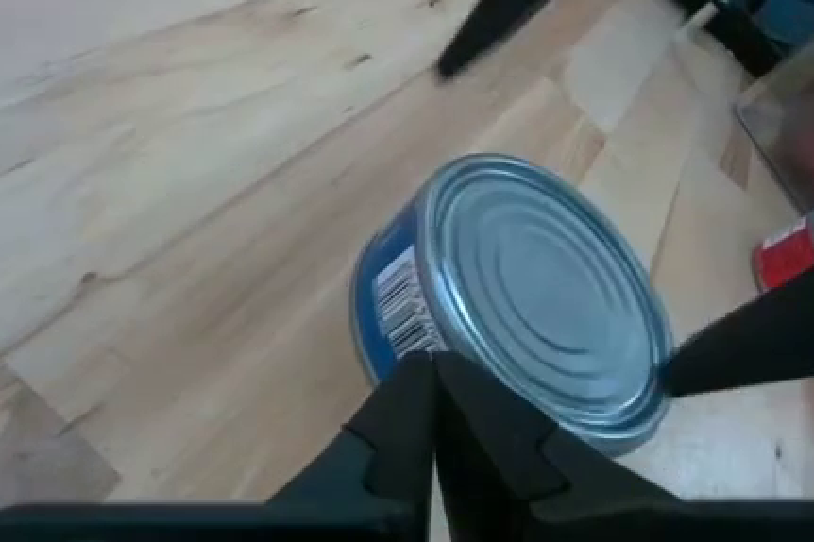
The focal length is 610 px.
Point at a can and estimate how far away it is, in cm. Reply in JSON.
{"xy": [501, 280], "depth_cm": 14.6}
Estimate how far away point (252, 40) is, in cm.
19.7
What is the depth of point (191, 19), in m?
0.19
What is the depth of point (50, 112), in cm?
14.4
